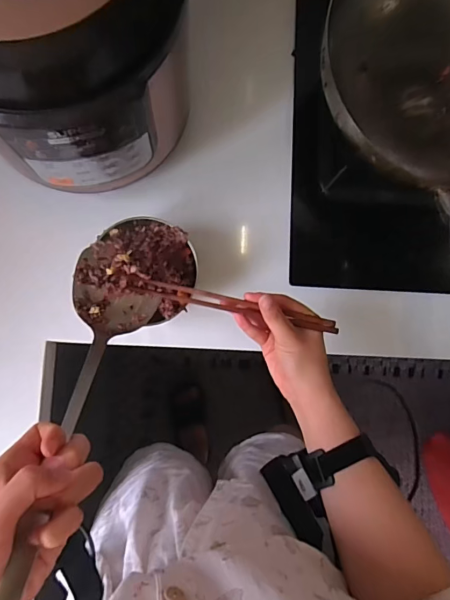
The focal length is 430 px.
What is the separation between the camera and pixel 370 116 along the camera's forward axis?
558 mm

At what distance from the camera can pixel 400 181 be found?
1.546 ft

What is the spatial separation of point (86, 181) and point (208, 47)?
0.30 metres

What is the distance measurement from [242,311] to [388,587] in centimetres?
28.0

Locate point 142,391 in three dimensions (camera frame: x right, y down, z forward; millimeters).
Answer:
(-262, 290, 1345)

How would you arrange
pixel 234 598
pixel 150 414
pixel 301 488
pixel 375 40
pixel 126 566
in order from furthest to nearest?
1. pixel 150 414
2. pixel 375 40
3. pixel 301 488
4. pixel 126 566
5. pixel 234 598

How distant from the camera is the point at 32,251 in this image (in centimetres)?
160.7

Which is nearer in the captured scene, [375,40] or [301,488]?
[301,488]

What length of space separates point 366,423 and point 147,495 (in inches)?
40.27

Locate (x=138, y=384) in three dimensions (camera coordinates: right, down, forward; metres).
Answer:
(-0.272, 0.266, 1.345)

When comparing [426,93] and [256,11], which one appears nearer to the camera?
[426,93]

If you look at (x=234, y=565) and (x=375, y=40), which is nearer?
(x=234, y=565)

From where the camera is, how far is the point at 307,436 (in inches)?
17.77

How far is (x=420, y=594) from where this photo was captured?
32.8 cm

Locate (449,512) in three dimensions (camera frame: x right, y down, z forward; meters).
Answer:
(0.676, 0.640, 1.272)

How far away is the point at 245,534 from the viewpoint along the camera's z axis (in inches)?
16.47

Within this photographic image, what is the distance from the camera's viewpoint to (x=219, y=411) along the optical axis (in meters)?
1.34

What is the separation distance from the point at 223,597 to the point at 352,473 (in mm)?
174

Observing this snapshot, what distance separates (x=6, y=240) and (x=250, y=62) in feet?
4.07

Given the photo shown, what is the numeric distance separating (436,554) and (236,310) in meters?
0.29

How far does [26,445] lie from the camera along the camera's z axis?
1.032 ft

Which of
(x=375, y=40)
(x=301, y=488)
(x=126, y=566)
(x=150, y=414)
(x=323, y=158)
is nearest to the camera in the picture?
(x=126, y=566)

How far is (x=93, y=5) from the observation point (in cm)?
32.0
